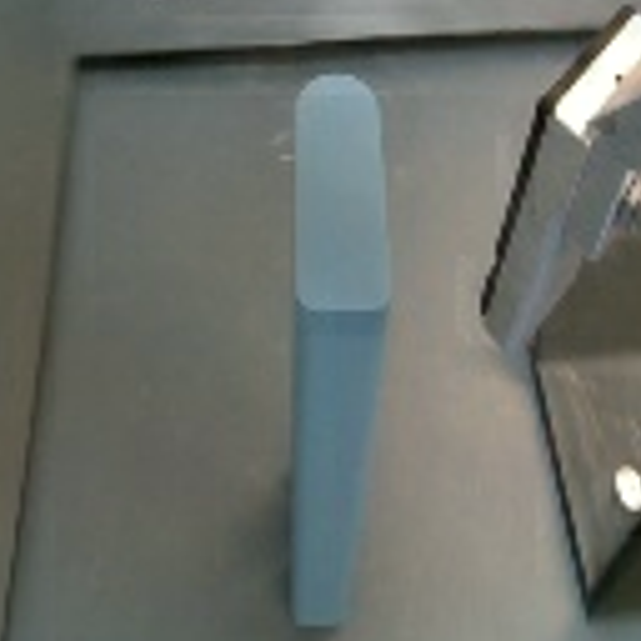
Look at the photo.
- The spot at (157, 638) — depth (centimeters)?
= 28.0
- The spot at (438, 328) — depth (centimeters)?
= 33.9
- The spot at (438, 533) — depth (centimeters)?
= 30.1
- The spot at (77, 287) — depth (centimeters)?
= 34.0
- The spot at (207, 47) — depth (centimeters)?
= 39.5
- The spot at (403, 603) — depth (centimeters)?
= 28.9
